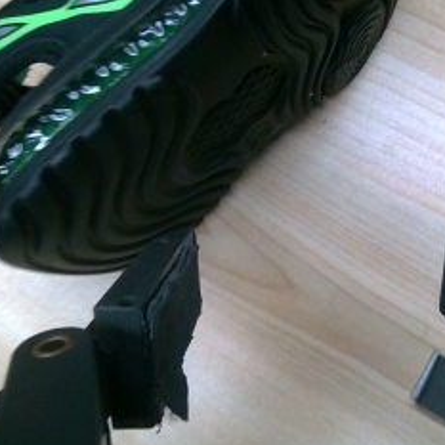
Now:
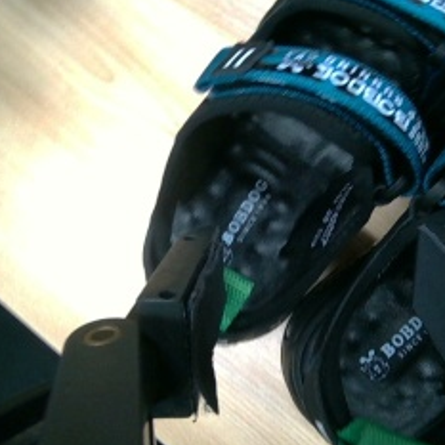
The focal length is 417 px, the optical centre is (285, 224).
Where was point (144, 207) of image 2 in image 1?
out of view
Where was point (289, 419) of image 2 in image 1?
out of view
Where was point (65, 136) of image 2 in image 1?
out of view
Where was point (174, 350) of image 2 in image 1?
on the gripper
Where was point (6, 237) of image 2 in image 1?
out of view
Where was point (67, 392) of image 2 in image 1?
on the gripper
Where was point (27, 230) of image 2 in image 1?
out of view
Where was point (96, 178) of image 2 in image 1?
out of view
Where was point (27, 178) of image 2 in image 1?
out of view
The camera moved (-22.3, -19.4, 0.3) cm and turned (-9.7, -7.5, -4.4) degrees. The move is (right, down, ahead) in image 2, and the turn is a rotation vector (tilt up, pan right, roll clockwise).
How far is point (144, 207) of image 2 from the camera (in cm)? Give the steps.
In image 1: out of view, so can't triangulate
Depth by eye ≈ 20.4 cm
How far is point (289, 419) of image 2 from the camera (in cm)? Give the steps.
In image 1: out of view, so can't triangulate
Depth by eye ≈ 19.3 cm
